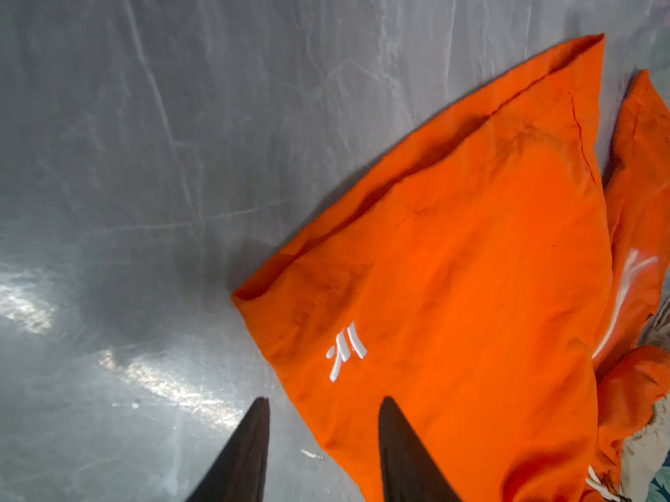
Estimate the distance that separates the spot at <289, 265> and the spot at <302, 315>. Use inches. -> approx 0.9 in
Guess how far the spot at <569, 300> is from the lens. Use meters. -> I'd say 0.257 m.
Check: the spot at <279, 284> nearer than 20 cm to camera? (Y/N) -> Y
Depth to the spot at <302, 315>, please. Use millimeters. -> Roughly 134 mm from the viewpoint.
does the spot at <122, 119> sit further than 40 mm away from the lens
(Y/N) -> Y
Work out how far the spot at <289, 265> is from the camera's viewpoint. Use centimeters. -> 13.0 cm, roughly.
